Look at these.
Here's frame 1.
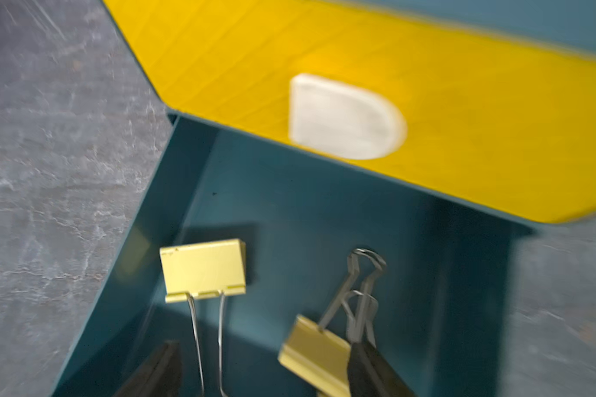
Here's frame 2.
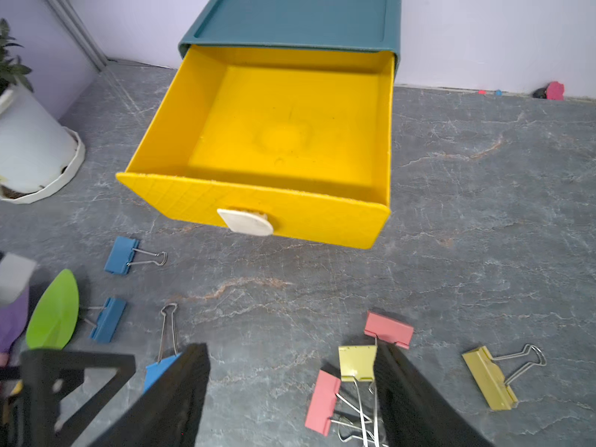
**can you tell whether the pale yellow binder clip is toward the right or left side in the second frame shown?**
Right.

